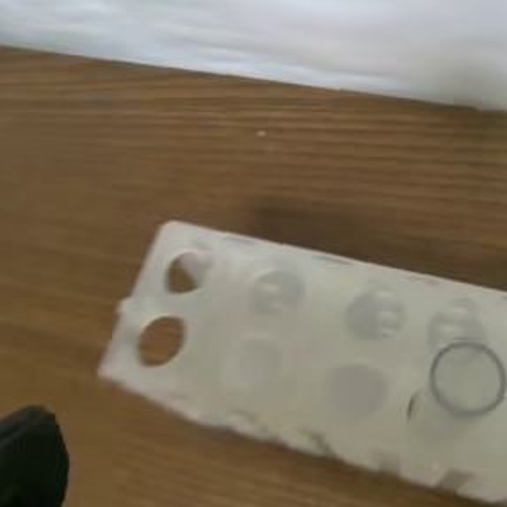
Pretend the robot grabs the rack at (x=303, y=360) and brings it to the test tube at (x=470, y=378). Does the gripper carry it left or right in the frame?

Right

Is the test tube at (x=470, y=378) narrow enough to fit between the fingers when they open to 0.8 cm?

No

